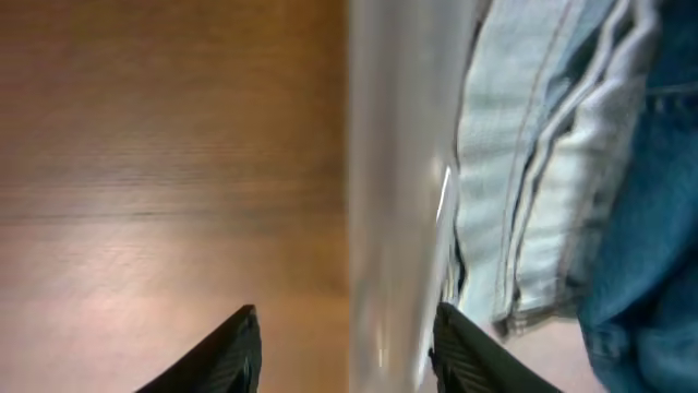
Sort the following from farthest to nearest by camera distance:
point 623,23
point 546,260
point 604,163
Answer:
point 546,260 > point 604,163 > point 623,23

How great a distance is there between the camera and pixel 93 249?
0.651ft

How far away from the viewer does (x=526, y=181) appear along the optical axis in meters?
0.150

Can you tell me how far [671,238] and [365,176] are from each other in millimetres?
131

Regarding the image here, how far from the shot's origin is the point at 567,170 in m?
0.148

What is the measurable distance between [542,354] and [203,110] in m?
0.297

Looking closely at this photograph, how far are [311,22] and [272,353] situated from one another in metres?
0.216

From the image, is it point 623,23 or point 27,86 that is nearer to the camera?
point 623,23

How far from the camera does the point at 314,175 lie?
18.5 cm

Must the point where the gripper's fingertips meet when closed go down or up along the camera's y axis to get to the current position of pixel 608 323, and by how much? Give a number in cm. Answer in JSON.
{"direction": "down", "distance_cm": 2.7}

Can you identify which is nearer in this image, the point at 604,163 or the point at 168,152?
the point at 604,163

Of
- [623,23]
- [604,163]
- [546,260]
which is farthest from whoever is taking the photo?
[546,260]

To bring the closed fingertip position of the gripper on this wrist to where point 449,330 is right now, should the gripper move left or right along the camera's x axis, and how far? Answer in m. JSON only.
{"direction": "right", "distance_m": 0.024}

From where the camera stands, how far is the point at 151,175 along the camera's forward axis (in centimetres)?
17.9

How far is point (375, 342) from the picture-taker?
25.0 centimetres

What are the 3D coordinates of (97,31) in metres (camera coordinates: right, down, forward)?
(-0.105, -0.069, 0.145)

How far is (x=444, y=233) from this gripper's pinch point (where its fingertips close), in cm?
6.9

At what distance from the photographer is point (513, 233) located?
0.157 m

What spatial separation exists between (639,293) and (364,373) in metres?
0.188

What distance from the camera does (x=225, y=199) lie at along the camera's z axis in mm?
188

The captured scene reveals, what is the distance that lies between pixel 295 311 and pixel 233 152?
116mm

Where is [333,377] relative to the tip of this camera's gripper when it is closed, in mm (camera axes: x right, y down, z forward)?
(-12, 104, 176)

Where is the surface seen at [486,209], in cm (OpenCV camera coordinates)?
(5.6, 0.5, 14.4)

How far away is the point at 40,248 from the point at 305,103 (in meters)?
0.171

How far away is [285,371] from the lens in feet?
0.867

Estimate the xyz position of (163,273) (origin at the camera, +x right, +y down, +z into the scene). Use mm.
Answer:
(-112, 45, 210)

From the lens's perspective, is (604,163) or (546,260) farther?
(546,260)
